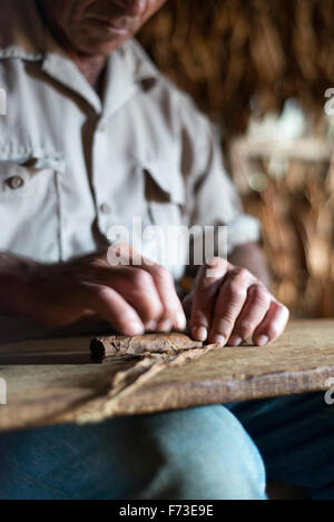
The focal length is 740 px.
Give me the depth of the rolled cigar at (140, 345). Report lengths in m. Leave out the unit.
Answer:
0.698
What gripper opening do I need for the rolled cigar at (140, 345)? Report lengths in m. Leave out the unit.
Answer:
0.018
